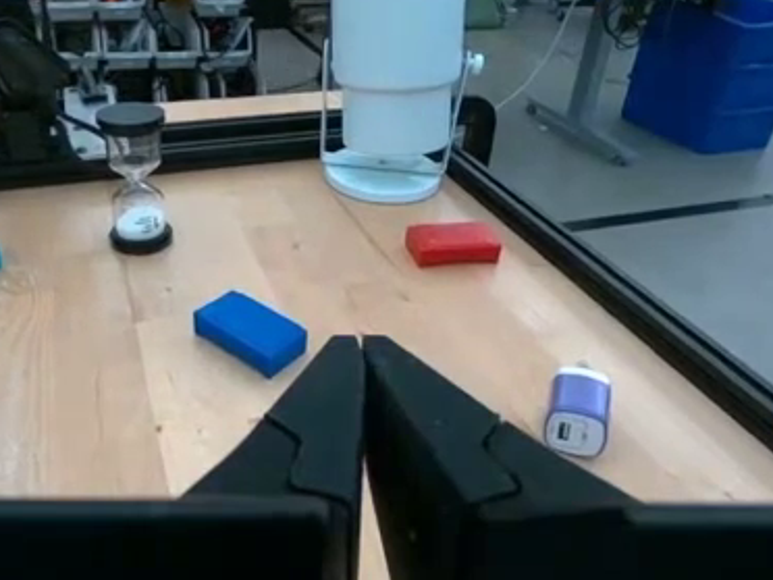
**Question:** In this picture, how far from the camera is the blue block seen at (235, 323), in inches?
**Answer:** 15.7

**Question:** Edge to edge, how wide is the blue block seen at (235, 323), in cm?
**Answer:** 3.5

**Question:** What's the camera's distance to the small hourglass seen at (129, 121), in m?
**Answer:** 0.448

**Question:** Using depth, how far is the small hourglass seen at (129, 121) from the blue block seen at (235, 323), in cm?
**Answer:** 15.7

